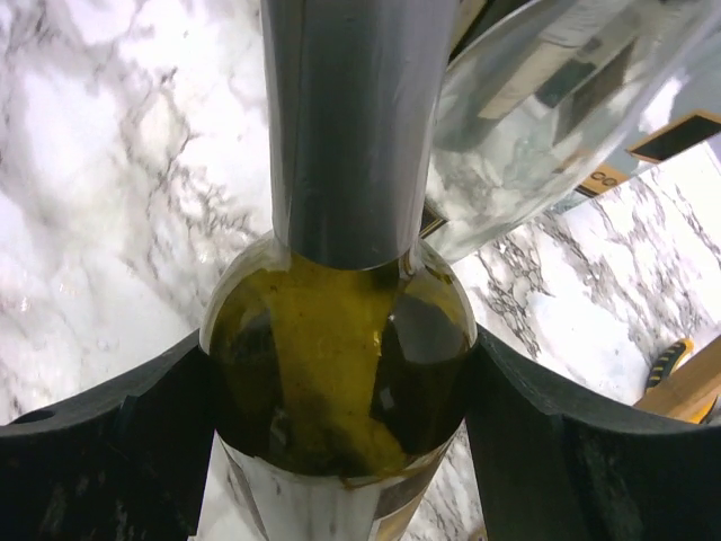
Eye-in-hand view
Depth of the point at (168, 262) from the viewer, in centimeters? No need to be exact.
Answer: 27
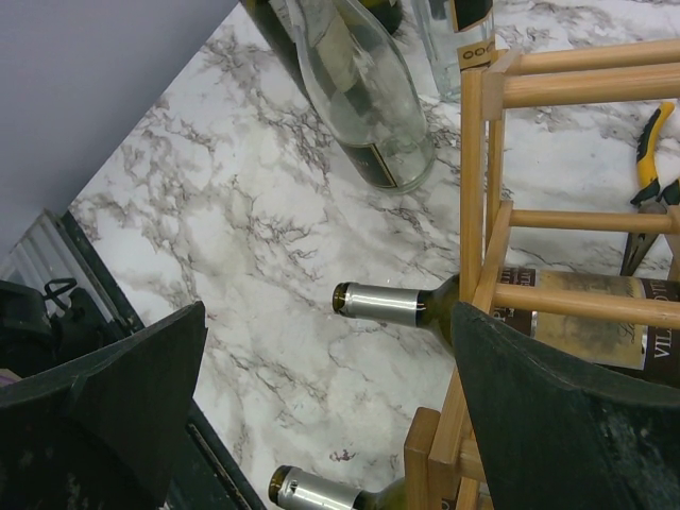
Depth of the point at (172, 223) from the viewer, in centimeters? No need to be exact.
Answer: 56
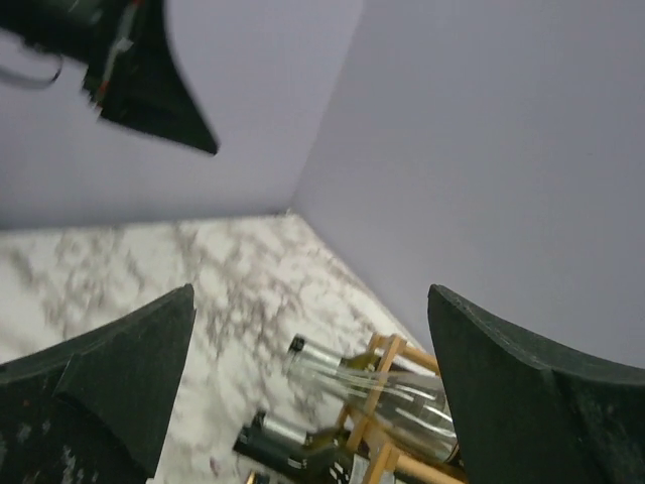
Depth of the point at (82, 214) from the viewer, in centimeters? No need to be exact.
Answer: 78
